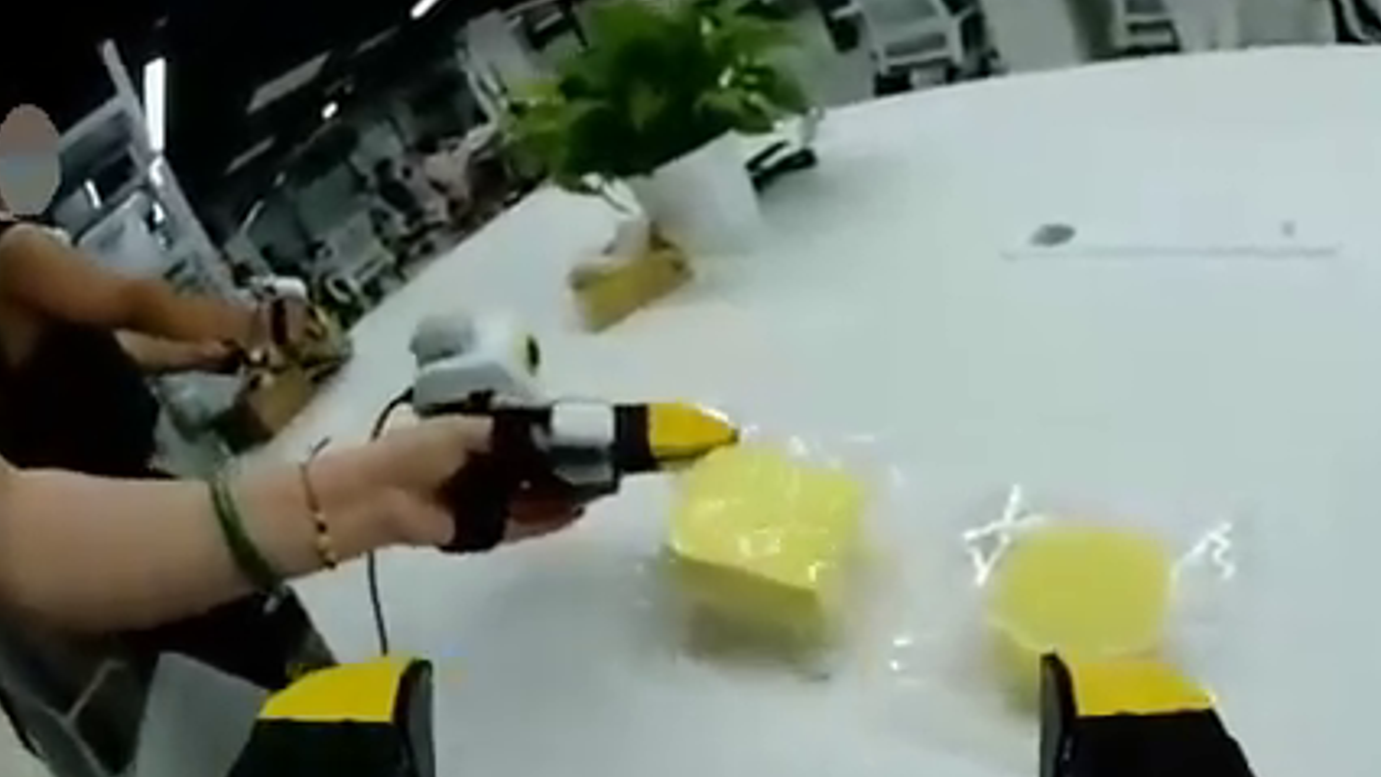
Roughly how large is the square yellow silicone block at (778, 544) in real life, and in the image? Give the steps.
Actual size ≈ 9.1 cm
Edge pixels: (676, 512), (846, 566)
Size in pixels = √((846 − 676)² + (566 − 512)²) = 178 px
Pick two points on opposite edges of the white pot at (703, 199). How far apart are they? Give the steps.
Actual size ≈ 12.5 cm
Edge pixels: (659, 229), (750, 185)
Size in pixels = √((750 − 659)² + (229 − 185)²) = 101 px
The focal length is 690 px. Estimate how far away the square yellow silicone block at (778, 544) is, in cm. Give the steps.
Distance = focal length × actual size / size in pixels = 690 × 9.1 / 178 = 35.3 cm
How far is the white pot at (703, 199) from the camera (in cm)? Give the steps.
Distance = focal length × actual size / size in pixels = 690 × 12.5 / 101 = 85.4 cm
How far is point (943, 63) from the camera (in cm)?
307.1
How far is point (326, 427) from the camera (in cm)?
100.5
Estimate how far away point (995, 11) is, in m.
2.652
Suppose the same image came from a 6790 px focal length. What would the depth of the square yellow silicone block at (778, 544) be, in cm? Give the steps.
Distance = focal length × actual size / size in pixels = 6790 × 9.1 / 178 = 347.1 cm
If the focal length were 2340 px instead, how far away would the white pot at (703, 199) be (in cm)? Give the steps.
Distance = focal length × actual size / size in pixels = 2340 × 12.5 / 101 = 289.6 cm
